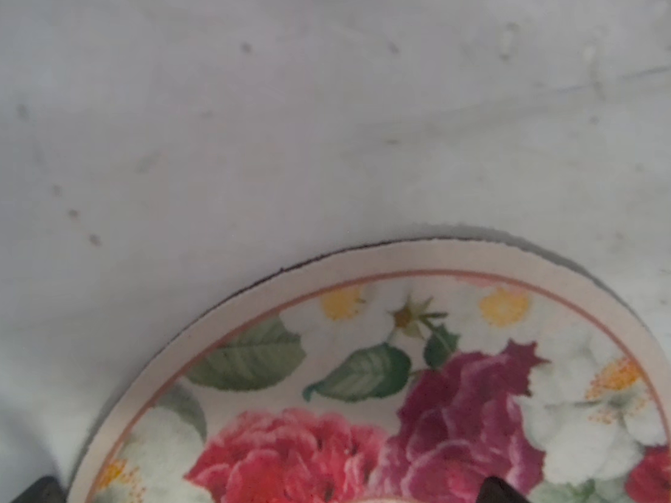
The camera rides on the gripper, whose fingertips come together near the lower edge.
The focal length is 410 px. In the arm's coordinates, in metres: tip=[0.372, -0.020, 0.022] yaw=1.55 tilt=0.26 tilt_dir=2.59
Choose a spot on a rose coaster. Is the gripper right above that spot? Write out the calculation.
Rose coaster: pixel (291, 457)
Where the gripper would land: (276, 486)
Offset right in the image ≈ 0.003 m
Offset up in the image ≈ 0.008 m
Image right, in the arm's axes = (cos(yaw), sin(yaw)) = (cos(1.55), sin(1.55)) = (0.021, 1.000)
Image up, in the arm's axes = (-sin(yaw), cos(yaw)) = (-1.000, 0.021)
Move = offset right × image right + offset up × image up = 0.003 × (0.021, 1.000) + 0.008 × (-1.000, 0.021) = (-0.008, 0.003) m
New position = tip + move = (0.372, -0.020) + (-0.008, 0.003) = (0.364, -0.017) m
Length of the move = √((-0.008)² + 0.003²) = 0.009 m
Lined up (within 0.02 m)? 0.009 < 0.02, so yes
